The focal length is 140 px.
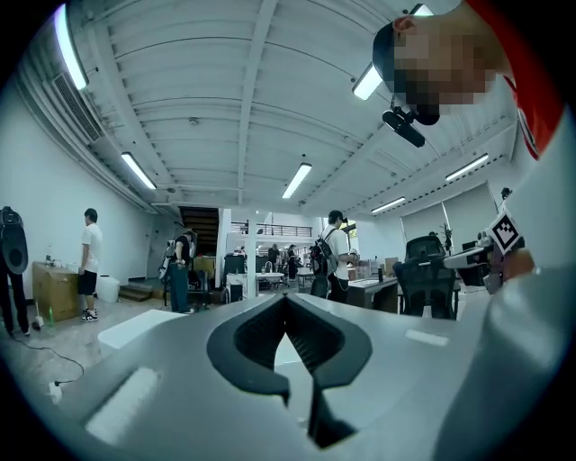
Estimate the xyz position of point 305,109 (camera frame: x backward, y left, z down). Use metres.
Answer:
(-1.445, -0.264, -1.580)

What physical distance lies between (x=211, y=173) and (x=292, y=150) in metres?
1.797

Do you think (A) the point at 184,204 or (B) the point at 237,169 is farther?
(A) the point at 184,204

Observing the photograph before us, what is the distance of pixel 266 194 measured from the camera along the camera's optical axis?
3.704 metres

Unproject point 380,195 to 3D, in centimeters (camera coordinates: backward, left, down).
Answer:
(-363.2, -291.1, -101.7)

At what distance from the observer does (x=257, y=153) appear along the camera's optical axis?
7.332ft

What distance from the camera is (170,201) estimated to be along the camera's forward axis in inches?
127.71

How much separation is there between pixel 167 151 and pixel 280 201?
3.162 m

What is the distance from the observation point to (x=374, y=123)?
152.3cm

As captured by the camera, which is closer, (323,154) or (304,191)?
(323,154)

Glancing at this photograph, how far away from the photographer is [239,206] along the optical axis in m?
3.850

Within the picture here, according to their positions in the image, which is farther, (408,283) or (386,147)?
(386,147)

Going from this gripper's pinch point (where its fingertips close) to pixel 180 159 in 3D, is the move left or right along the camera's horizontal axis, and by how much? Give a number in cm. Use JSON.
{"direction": "left", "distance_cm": 205.0}

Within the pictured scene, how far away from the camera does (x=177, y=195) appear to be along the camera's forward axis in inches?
123.16

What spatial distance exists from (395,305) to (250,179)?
11.977 ft

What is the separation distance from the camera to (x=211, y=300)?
10.027 feet

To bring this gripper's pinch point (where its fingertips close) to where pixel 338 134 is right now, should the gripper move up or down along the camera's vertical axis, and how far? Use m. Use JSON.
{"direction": "up", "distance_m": 1.543}

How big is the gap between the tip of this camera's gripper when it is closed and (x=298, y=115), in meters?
2.151

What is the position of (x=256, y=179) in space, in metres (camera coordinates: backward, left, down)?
(-3.014, 0.662, -1.143)

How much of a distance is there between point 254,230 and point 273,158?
7.060 ft

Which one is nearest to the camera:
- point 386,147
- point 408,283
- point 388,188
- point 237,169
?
point 408,283

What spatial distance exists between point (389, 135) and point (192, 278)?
5.187 m

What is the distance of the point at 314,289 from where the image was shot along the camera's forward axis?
153.8cm

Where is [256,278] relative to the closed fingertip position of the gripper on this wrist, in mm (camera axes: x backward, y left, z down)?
(-3397, 804, 1295)

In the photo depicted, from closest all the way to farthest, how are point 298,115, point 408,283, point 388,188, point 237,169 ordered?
point 408,283, point 298,115, point 237,169, point 388,188

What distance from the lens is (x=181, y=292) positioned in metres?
2.257

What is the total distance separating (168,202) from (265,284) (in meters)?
3.832
